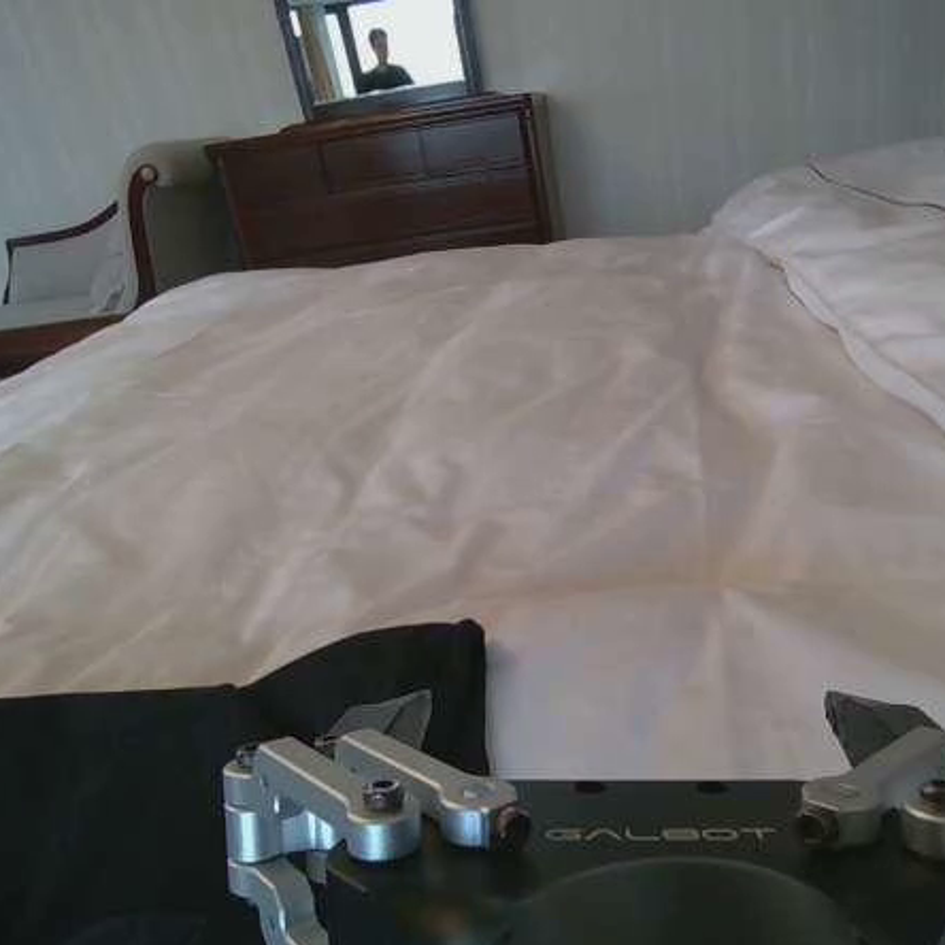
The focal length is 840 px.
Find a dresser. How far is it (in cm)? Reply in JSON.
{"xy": [445, 175], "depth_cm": 287.7}
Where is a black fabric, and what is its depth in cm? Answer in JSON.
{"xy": [77, 903], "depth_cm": 28.5}
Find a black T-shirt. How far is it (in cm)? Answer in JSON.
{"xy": [390, 75], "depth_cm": 314.9}
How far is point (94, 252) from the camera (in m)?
3.344
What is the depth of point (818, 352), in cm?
71.9
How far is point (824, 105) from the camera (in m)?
3.170
